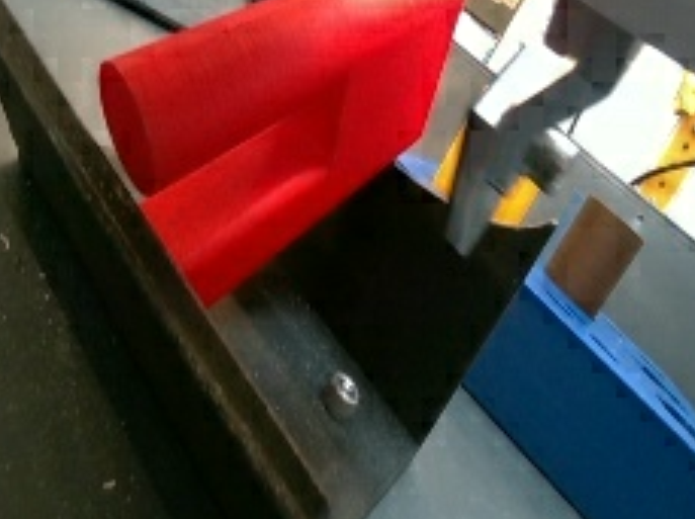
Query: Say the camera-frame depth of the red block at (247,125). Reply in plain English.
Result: The range from the camera to the red block at (247,125) is 3.7 inches.
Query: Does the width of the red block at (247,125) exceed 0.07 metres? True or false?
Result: False
